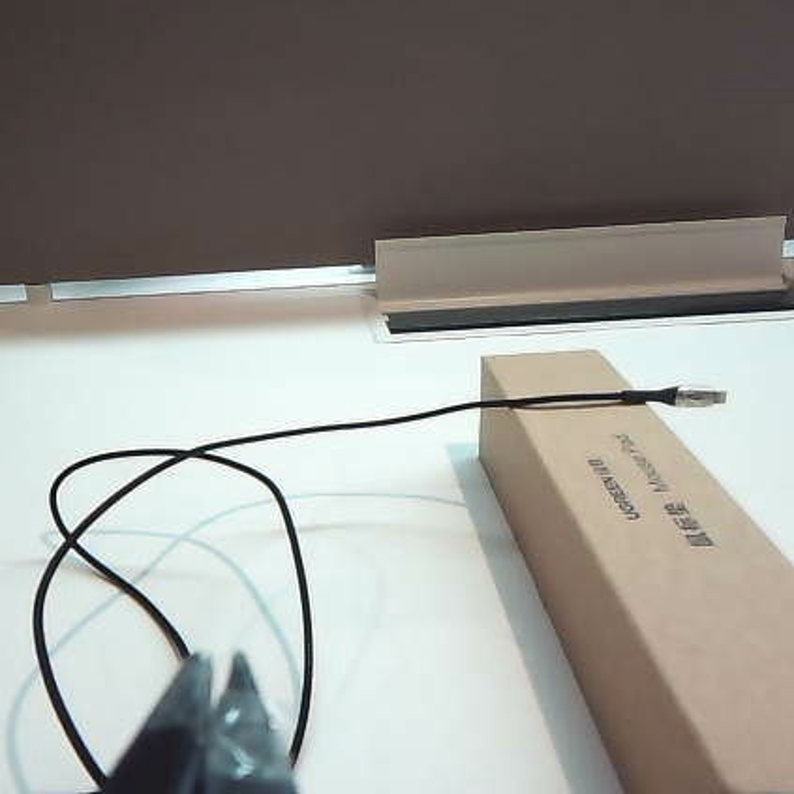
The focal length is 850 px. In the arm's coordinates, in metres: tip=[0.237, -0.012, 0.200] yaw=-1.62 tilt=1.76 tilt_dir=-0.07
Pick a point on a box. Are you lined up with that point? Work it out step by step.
Box: pixel (725, 682)
Going straight down, the gripper lands: below the image
Error right in the image ≈ 0.126 m
Error up in the image ≈ 0.129 m
Image right, in the arm's axes = (cos(yaw), sin(yaw)) = (cos(-1.62), sin(-1.62)) = (-0.049, -0.999)
Image up, in the arm's axes = (-sin(yaw), cos(yaw)) = (0.999, -0.049)
Move = error right × image right + error up × image up = 0.126 × (-0.049, -0.999) + 0.129 × (0.999, -0.049) = (0.123, -0.132) m
New position = tip + move = (0.237, -0.012) + (0.123, -0.132) = (0.360, -0.144) m
Distance to move = √(0.123² + (-0.132)²) = 0.180 m
Lined up (within 0.02 m)? 0.180 ≥ 0.02, so no
